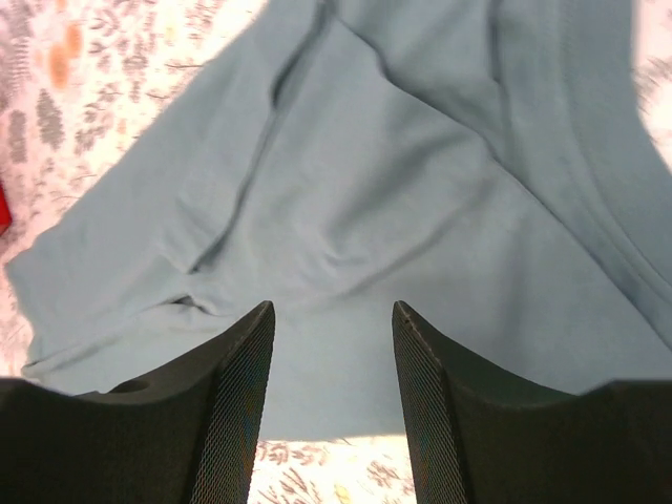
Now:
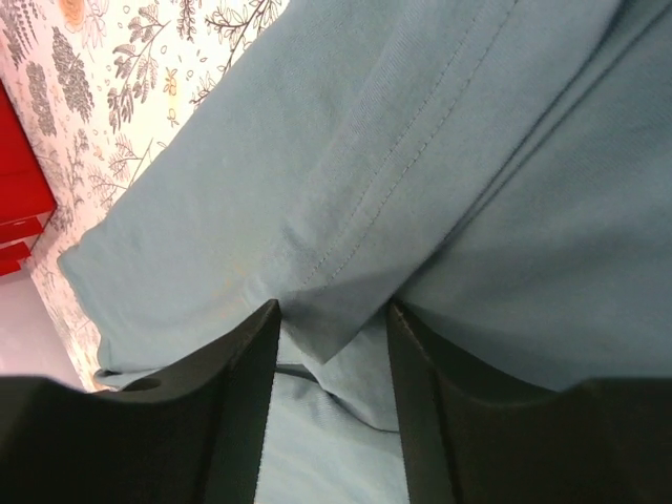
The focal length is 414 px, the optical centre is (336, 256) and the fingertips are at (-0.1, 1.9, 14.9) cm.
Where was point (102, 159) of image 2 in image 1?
[63, 178]
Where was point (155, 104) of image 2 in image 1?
[110, 139]
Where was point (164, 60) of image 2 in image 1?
[119, 113]
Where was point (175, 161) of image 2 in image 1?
[119, 172]
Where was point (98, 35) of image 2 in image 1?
[76, 96]
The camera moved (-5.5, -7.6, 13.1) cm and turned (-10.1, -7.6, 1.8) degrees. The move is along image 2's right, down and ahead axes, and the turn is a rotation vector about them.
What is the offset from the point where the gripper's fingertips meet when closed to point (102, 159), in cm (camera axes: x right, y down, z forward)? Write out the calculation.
Same point in image 1: (63, 178)
Lens distortion: small
Corrected for the turn = (63, 178) rotated by (10.1, 7.6, -1.8) degrees = (122, 116)
Shift in y = 116 − 159 = -43 px
Pixels from centre = 116 − 256 = -140 px
Depth = (focal length × move down − pixels from centre × move ahead) / shift = (414 × (-7.6) − (-140) × 13.1) / (-43) = (-3146.4 − (-1834)) / (-43) = -1312.4 / (-43) = 30.5 cm
Right of the camera ≈ -17.5 cm
Down from the camera ≈ -7.3 cm
From the fingertips = (right, down, depth) − fingertips = (-17.5, -7.3, 30.5) − (-0.1, 1.9, 14.9) = (-17.4, -9.2, 15.6) cm
Between the fingers? no
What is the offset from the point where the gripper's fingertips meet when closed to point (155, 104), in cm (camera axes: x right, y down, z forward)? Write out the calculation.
Same point in image 1: (110, 139)
Lens distortion: small
Corrected for the turn = (110, 139) rotated by (10.1, 7.6, -1.8) degrees = (160, 72)
Shift in y = 72 − 104 = -32 px
Pixels from centre = 72 − 256 = -184 px
Depth = (focal length × move down − pixels from centre × move ahead) / shift = (414 × (-7.6) − (-184) × 13.1) / (-32) = (-3146.4 − (-2410.4)) / (-32) = -736 / (-32) = 23.0 cm
Right of the camera ≈ -10.2 cm
Down from the camera ≈ -8.6 cm
From the fingertips = (right, down, depth) − fingertips = (-10.2, -8.6, 23.0) − (-0.1, 1.9, 14.9) = (-10.1, -10.5, 8.1) cm
Between the fingers? no
